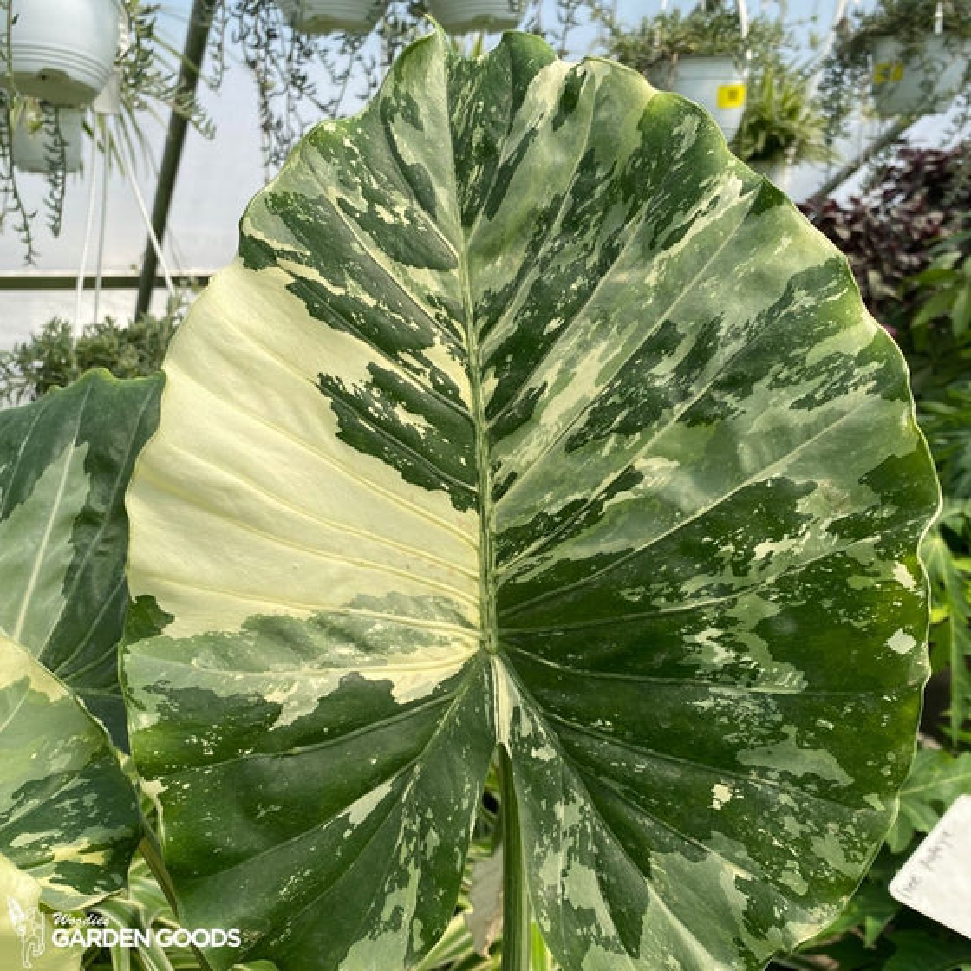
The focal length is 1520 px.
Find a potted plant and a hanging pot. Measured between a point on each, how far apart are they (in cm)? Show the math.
Potted plant: at (781, 123), depth ≈ 457.1 cm
Hanging pot: at (706, 87), depth ≈ 365.4 cm
Offset across the image ≈ 38.1 cm
Depth offset = 457.1 − 365.4 = 91.7 cm
Total distance = √(offset across the image² + depth offset²) = √(38.1² + 91.7²) = 99.3 cm
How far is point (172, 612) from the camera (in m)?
1.744
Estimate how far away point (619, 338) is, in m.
1.780
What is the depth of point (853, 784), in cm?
176.5
